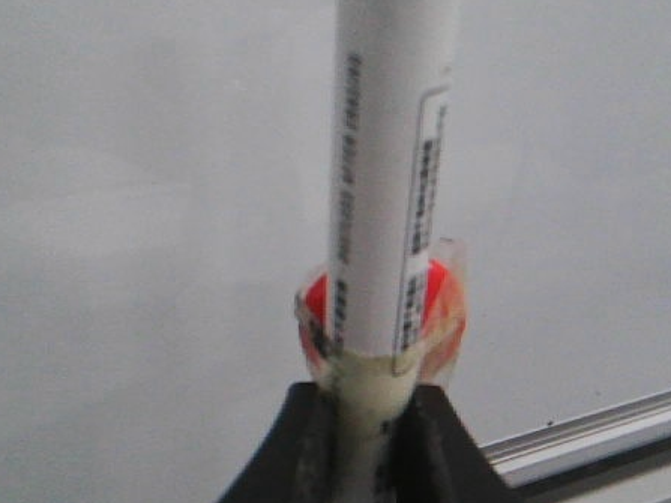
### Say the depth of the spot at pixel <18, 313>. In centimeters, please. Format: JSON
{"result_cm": 16.6}

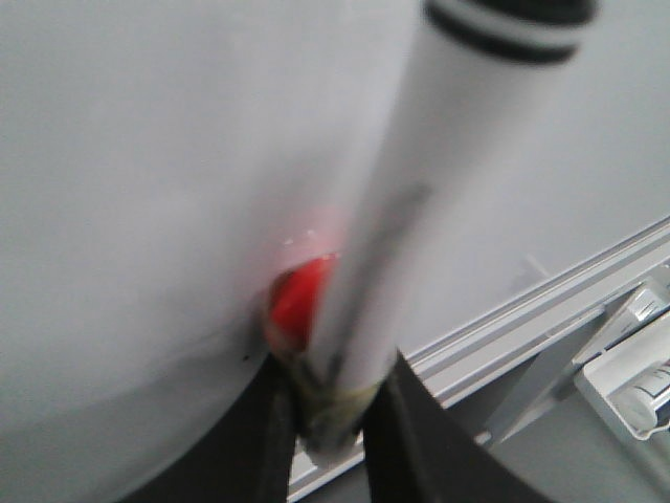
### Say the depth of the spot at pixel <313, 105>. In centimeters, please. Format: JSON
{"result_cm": 7.8}

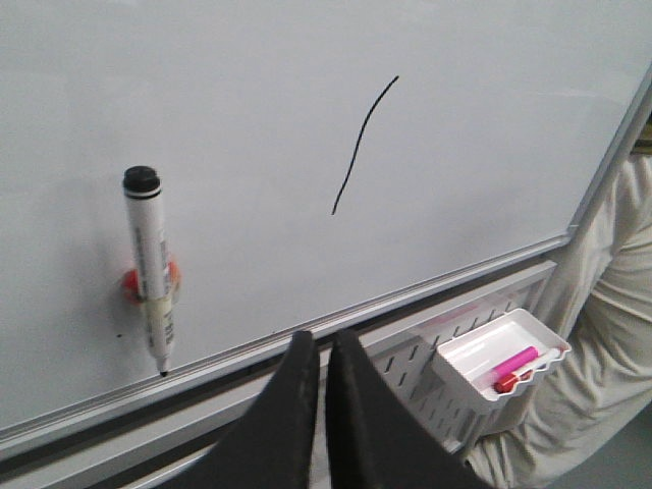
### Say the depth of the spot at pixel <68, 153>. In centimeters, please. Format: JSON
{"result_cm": 21.2}

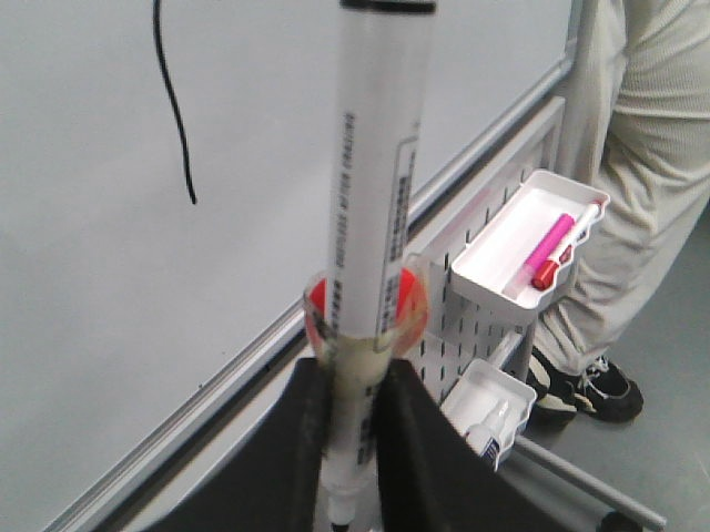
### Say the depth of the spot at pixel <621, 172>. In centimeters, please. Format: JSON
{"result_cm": 86.3}

